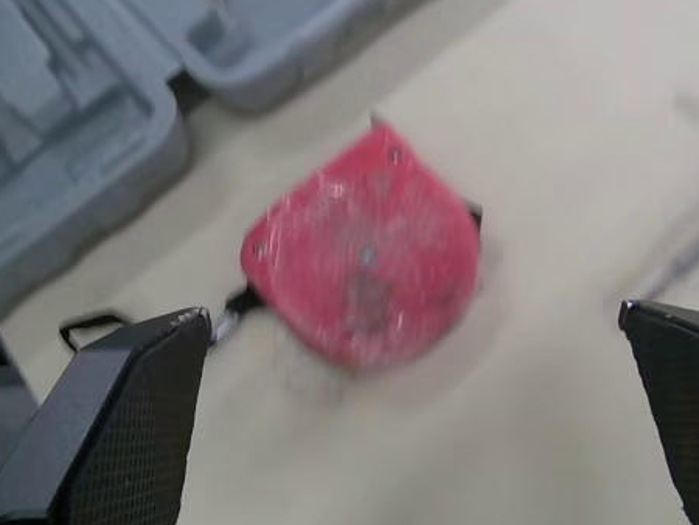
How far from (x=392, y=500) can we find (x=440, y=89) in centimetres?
12.1

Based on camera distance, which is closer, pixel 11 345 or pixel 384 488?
pixel 384 488

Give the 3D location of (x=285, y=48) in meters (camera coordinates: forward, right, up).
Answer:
(0.178, -0.019, 0.062)

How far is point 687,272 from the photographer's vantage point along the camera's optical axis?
16.3cm

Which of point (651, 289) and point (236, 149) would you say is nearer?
point (651, 289)

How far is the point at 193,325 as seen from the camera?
9.3 cm

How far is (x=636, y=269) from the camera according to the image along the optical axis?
0.165 metres

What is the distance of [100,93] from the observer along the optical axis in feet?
0.624

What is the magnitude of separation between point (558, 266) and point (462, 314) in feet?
0.099

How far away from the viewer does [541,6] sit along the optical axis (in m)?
0.196

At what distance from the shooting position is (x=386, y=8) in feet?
0.625

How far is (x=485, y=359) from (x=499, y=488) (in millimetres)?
32

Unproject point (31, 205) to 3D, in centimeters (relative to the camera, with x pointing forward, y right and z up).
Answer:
(18.5, -9.6, 1.7)

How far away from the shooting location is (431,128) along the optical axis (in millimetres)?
186

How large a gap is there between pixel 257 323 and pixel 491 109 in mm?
95

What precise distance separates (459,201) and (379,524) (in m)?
0.085

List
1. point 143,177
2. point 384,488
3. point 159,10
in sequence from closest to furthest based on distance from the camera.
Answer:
point 384,488 < point 143,177 < point 159,10

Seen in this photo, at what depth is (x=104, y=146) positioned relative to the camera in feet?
0.616

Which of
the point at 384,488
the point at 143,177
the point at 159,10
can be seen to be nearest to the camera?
the point at 384,488

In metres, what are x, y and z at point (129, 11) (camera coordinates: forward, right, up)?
(0.198, -0.071, 0.081)

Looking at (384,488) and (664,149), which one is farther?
(664,149)

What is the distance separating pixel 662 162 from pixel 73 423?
170mm

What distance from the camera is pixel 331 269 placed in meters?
0.158
